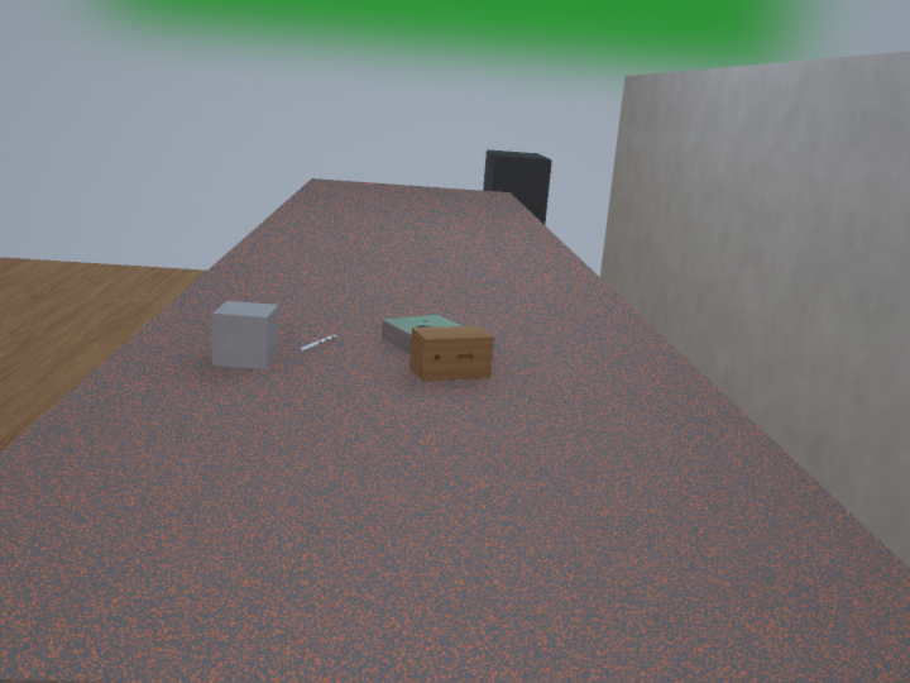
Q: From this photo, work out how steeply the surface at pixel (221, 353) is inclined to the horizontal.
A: 90 degrees
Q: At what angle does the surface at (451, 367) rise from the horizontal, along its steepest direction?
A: 89 degrees
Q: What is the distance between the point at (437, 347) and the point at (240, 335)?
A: 16.2 centimetres
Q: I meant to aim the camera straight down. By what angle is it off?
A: 74 degrees
